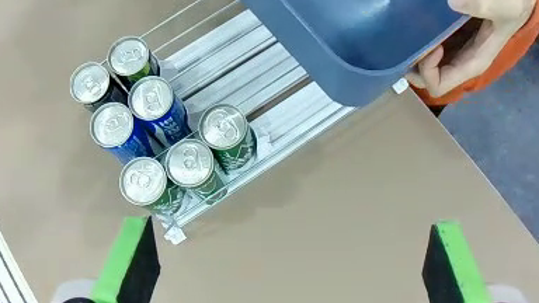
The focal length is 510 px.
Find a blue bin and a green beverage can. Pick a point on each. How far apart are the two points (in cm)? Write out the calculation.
Blue bin: pixel (357, 21), depth: about 47.2 cm
Green beverage can: pixel (225, 131), depth: about 53.1 cm
Difference in the image plane: about 17.0 cm
Depth difference = 53.1 - 47.2 = 5.9 cm
Distance = sqrt(difference in the image plane^2 + depth difference^2) = sqrt(17.0^2 + 5.9^2) = 18.0 cm
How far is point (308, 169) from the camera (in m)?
0.655
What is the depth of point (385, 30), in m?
0.467
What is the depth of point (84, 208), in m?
0.643
